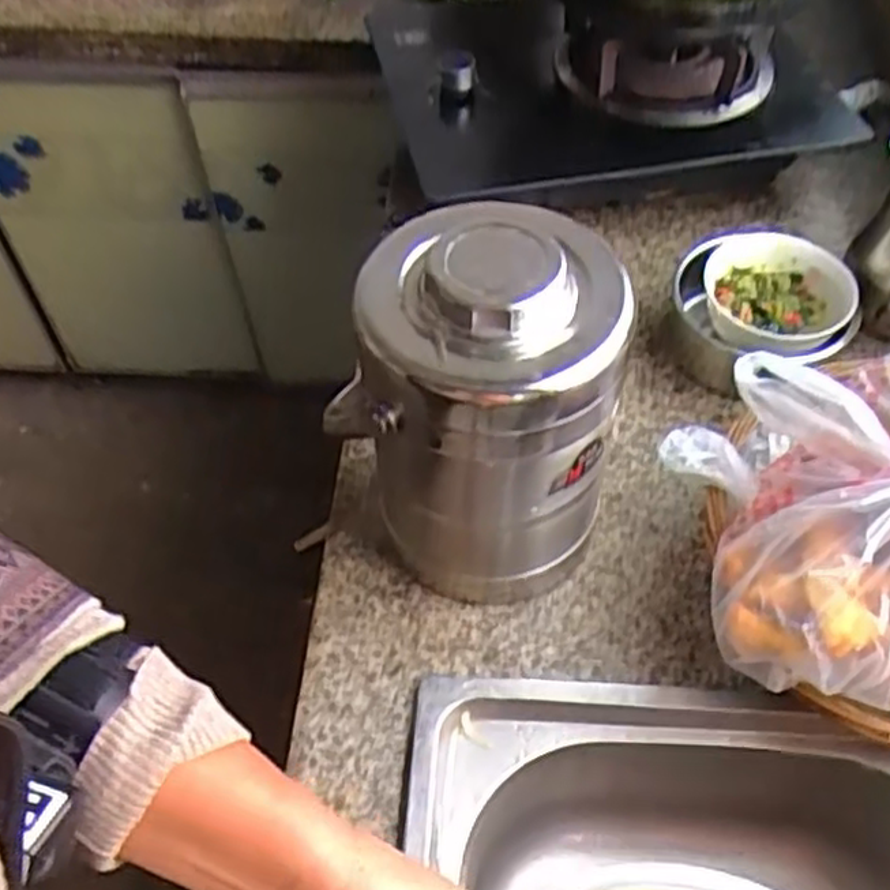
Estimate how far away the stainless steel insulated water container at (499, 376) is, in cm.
59.7
